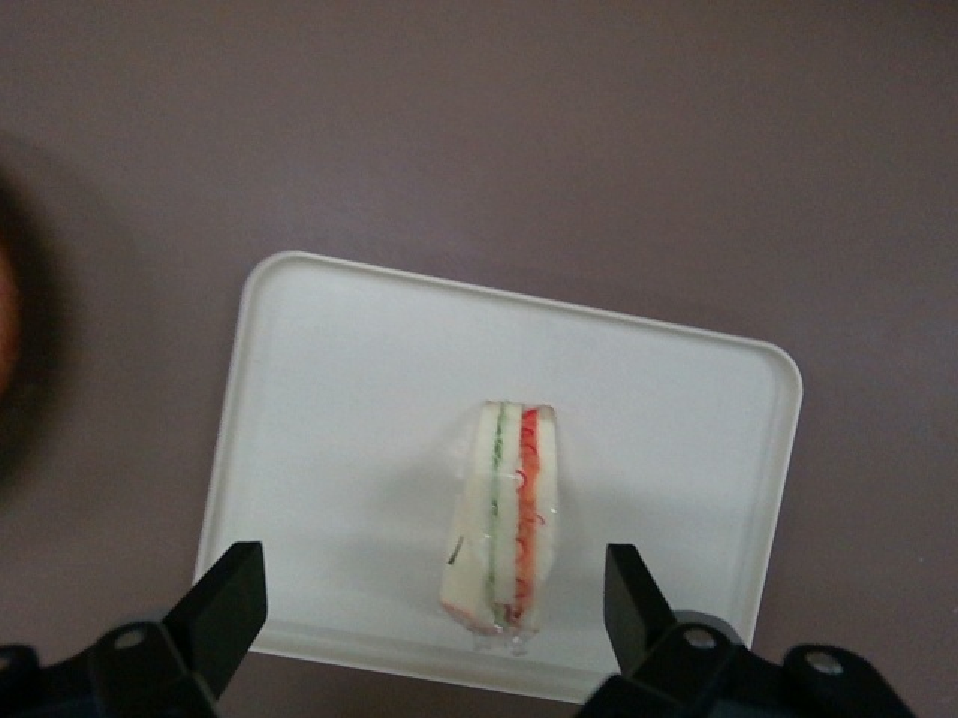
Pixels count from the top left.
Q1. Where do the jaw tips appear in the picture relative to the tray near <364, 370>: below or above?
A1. The jaw tips appear below the tray near <364, 370> in the picture.

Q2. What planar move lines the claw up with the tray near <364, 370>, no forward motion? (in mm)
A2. Roughly 65 millimeters left and 13 millimeters up.

